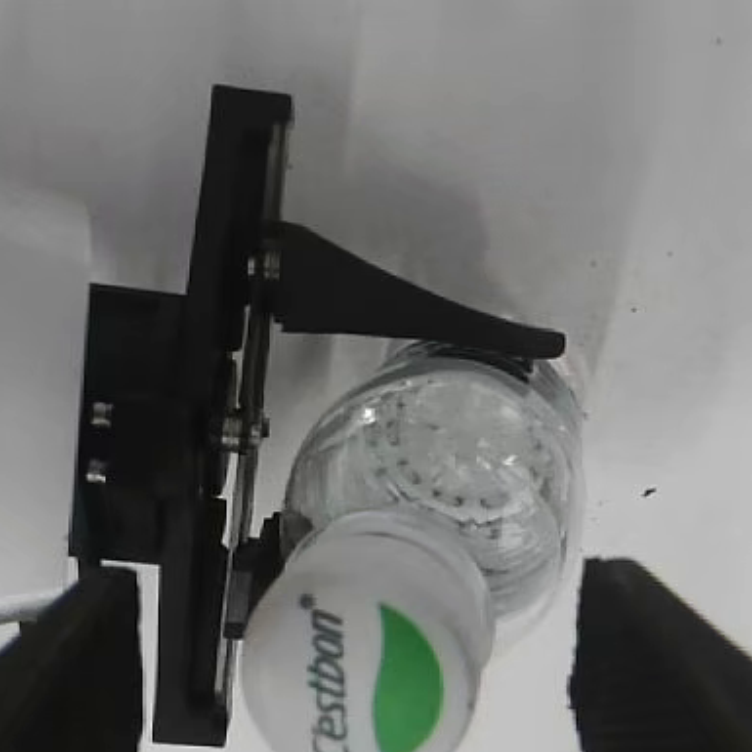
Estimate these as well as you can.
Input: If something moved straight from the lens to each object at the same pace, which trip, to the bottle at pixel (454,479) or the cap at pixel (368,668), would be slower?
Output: The bottle.
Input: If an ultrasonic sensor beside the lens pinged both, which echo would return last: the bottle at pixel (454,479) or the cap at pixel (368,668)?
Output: The bottle.
